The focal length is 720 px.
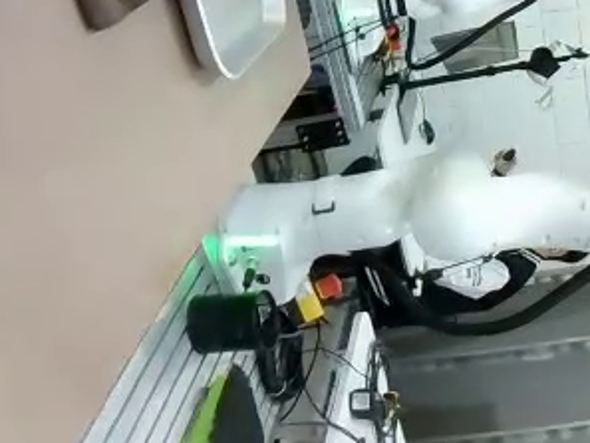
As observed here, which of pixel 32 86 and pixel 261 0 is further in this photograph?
pixel 261 0

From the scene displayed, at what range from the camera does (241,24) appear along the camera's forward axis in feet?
2.76

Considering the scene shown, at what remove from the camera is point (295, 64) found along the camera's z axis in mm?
1040

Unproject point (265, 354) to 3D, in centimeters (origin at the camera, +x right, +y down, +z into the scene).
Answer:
(-4.8, 20.5, 110.3)

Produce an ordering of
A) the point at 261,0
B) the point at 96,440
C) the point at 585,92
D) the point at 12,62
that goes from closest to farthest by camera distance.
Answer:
1. the point at 12,62
2. the point at 96,440
3. the point at 261,0
4. the point at 585,92

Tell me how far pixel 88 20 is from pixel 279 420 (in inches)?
31.17

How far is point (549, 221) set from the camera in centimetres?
89.7

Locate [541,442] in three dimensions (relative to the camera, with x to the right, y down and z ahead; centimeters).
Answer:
(114.2, 107.9, 320.3)

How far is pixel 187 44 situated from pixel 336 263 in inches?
23.74

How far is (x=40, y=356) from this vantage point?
444 millimetres

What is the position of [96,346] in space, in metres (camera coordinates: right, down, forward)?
(-0.144, 0.091, 0.504)

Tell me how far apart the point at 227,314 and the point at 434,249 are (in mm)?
285

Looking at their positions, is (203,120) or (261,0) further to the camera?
(261,0)

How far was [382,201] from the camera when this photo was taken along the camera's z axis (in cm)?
99.6

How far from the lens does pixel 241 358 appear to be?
105.3 cm

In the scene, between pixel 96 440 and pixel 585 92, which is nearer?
pixel 96 440

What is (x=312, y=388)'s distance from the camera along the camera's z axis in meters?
1.19

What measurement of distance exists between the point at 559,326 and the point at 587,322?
160 millimetres

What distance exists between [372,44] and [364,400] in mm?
1228

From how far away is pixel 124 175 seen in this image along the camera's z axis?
0.57 m

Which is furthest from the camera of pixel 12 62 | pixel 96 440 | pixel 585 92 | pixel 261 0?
pixel 585 92

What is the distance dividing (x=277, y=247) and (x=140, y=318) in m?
0.47

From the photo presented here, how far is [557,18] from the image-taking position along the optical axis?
325.2cm
